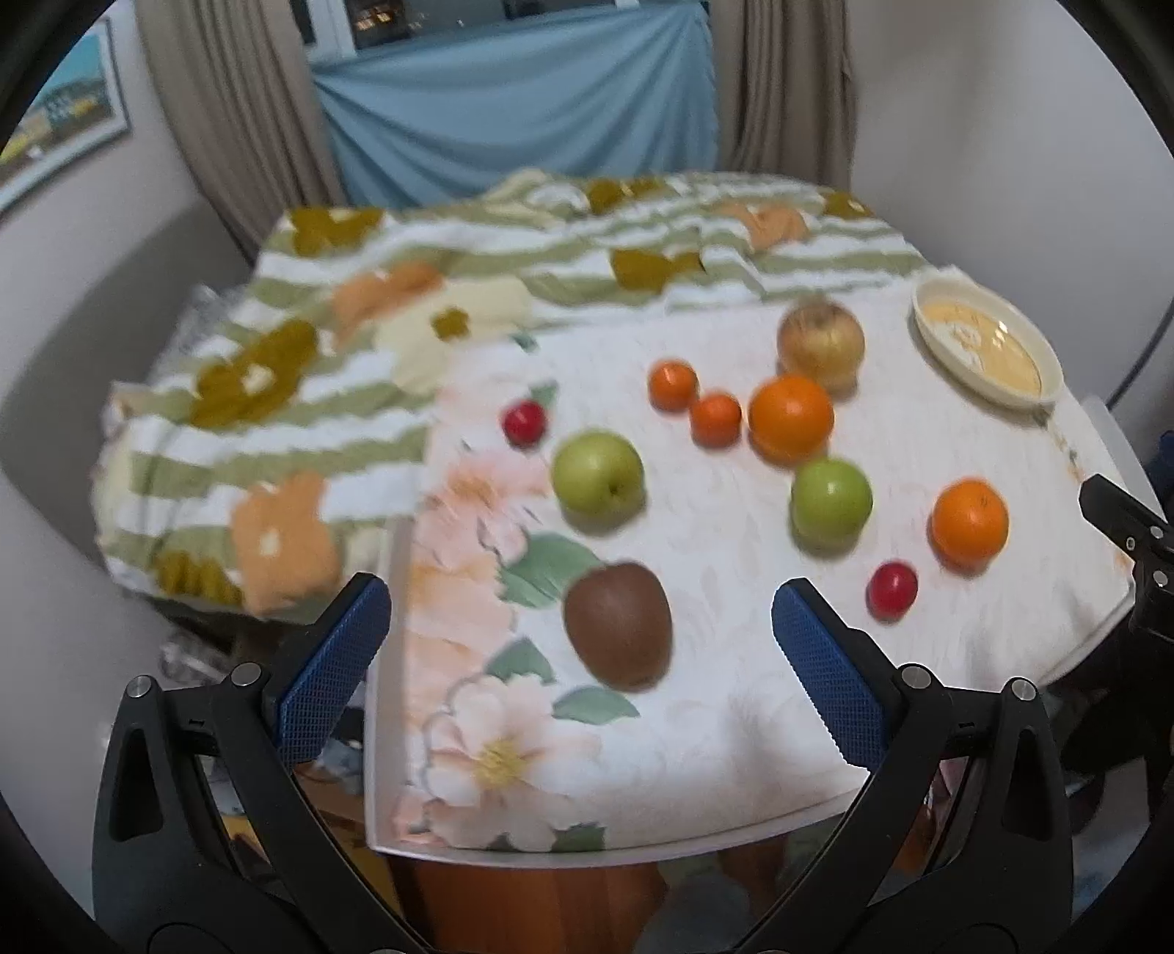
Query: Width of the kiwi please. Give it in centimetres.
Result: 5.0 centimeters
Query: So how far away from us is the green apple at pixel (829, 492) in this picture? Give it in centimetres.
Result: 21.7 centimeters
